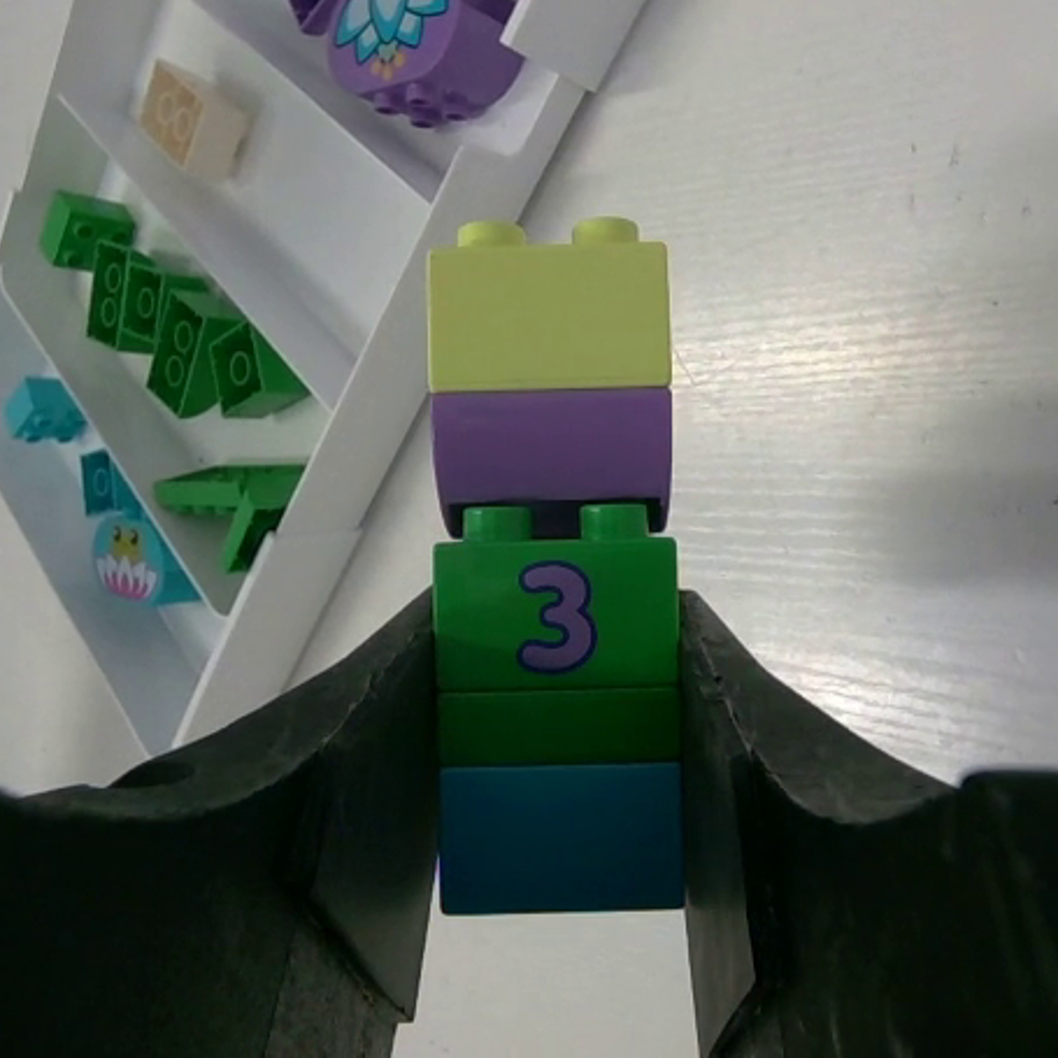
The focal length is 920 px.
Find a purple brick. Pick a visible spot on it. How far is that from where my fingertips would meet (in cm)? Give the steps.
Where the fingertips would meet: at (564, 608), depth ~ 14.9 cm
Purple brick: at (549, 452), depth ~ 12.1 cm
Forward = object depth - fingertip depth = 12.1 - 14.9 = -2.8 cm
Right of the fingertips ~ -0.1 cm
Down from the fingertips ~ -2.4 cm
Distance = sqrt(forward**2 + right**2 + down**2) = sqrt((-2.8)**2 + (-0.1)**2 + (-2.4)**2) = 3.7 cm
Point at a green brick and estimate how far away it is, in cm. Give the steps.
Location: (535, 615)
Edge pixels: (433, 600), (677, 595)
Span in the image = sqrt((677 - 433)**2 + (600 - 595)**2) = 244 px
Actual span ~ 3.2 cm
Distance from the camera = focal length * actual span / span in the image = 920 * 3.2 / 244 = 12.1 cm
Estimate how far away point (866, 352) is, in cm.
24.2
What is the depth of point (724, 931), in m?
0.077
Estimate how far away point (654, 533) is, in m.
0.132
